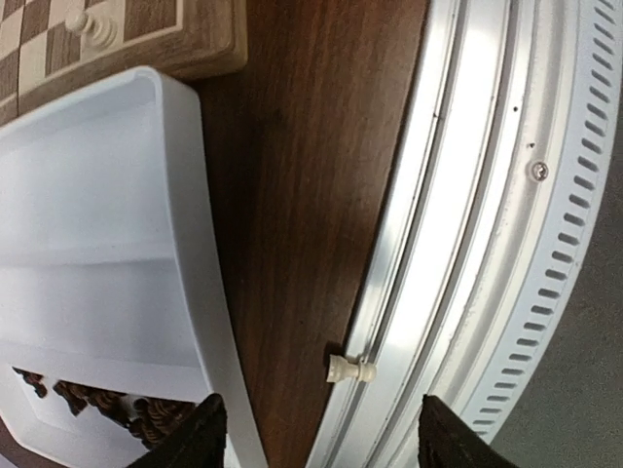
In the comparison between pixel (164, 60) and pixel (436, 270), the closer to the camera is pixel (164, 60).
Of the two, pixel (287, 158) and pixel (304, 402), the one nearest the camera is pixel (287, 158).
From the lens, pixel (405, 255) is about 16.1 cm away.
